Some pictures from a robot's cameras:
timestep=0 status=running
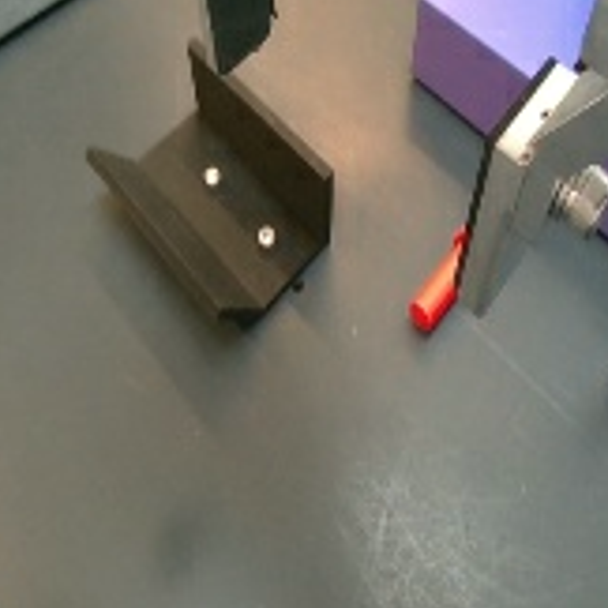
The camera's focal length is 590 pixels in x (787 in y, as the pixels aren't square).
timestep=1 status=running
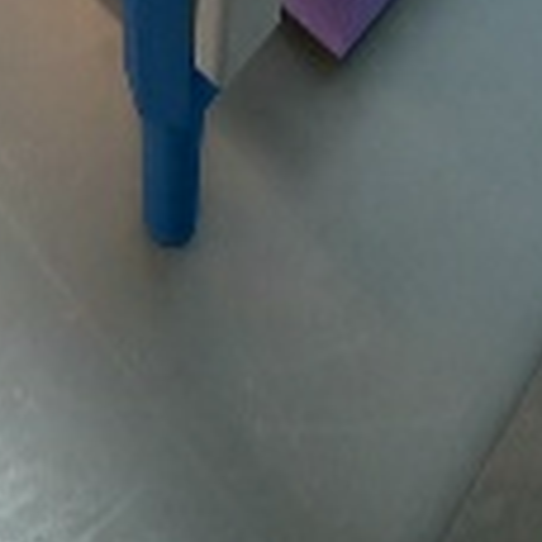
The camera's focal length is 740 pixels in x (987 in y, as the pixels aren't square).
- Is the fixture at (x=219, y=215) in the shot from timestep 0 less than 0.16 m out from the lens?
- Nope
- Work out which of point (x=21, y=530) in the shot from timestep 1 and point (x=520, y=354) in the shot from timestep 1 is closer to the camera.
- Point (x=21, y=530) in the shot from timestep 1
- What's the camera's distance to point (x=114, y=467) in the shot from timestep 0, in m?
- Approximately 0.305 m
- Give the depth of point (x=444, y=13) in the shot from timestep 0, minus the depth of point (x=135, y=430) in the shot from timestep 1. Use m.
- 0.179 m
